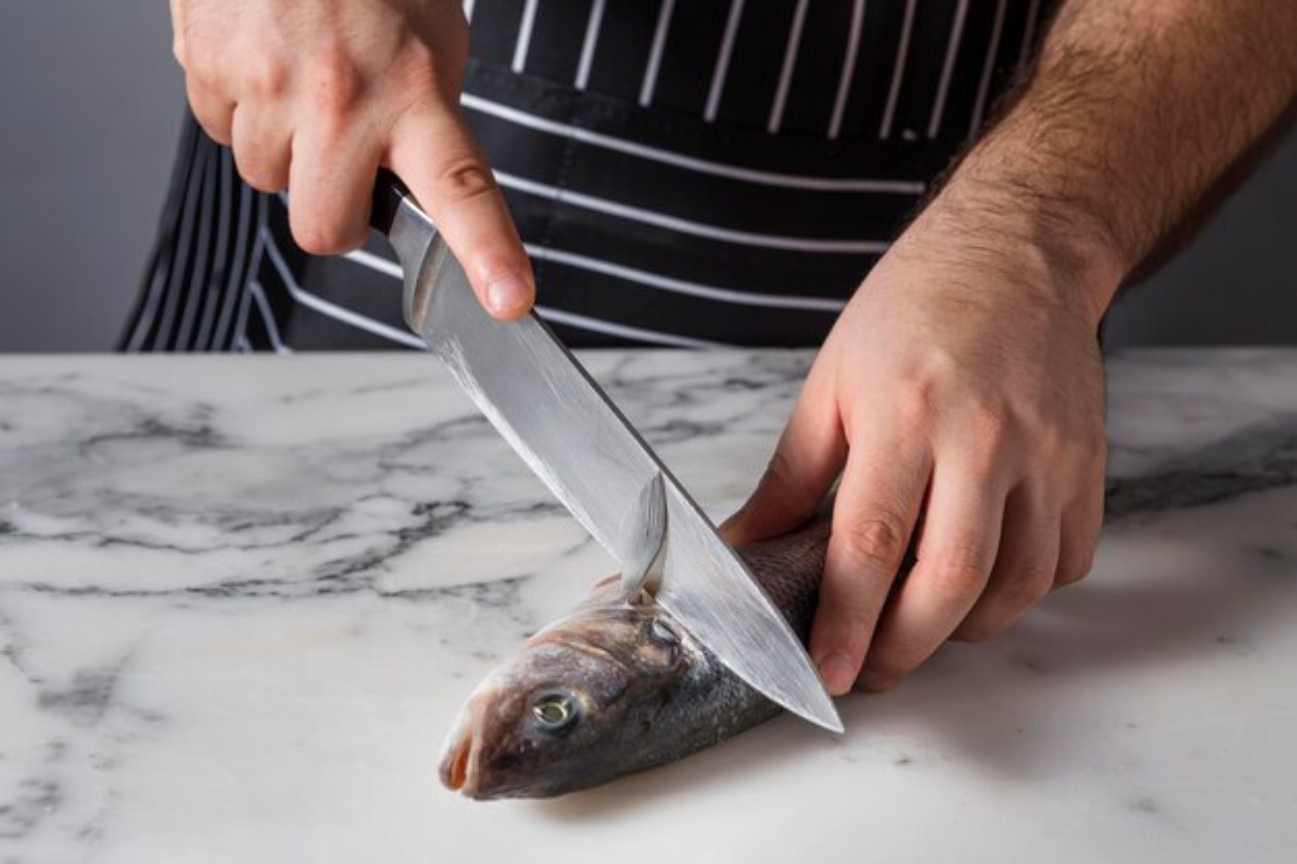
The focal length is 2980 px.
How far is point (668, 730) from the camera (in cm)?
86.7
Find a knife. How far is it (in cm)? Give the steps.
Position in the image: (595, 465)
Edge pixels: (371, 208), (836, 730)
Size in the image = sqrt((836 - 371)^2 + (730 - 208)^2) = 699 px
Actual size ≈ 21.0 cm
Depth = focal length * actual size / size in the image = 2980 * 21.0 / 699 = 89.5 cm
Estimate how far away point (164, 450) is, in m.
1.053
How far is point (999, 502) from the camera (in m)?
0.898
